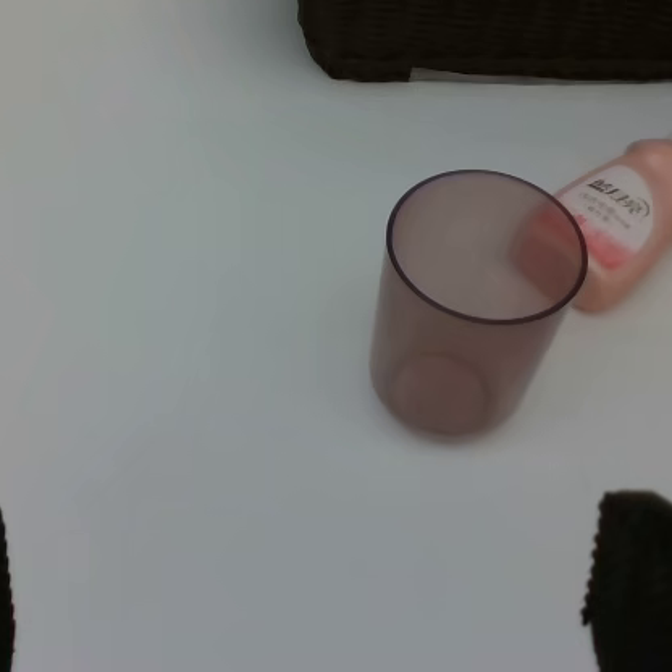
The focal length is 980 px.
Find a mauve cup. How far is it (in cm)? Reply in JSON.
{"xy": [477, 301], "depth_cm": 38.3}
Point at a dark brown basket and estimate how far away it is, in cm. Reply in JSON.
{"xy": [524, 10], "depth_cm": 47.9}
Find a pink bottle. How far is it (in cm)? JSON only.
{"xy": [632, 217], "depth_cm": 42.2}
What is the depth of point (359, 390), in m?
0.407
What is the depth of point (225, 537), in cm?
36.7
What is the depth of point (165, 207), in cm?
46.8
